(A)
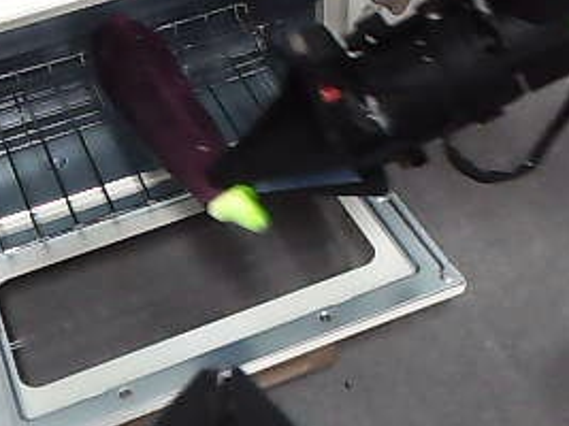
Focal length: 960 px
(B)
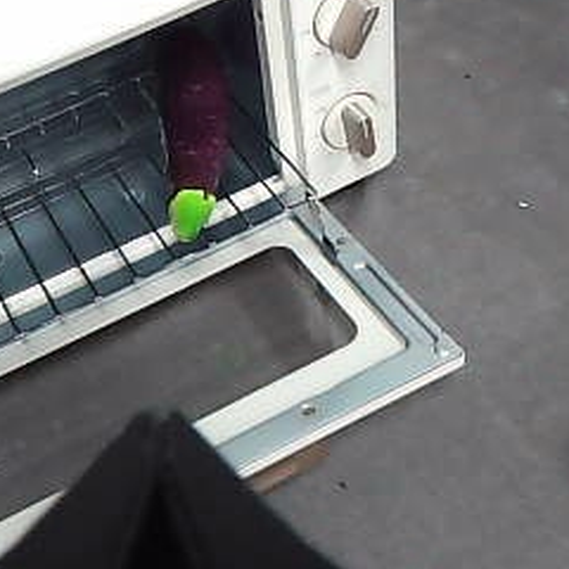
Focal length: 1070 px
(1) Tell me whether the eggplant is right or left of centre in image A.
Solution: left
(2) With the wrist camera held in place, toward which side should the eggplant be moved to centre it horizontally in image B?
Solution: right
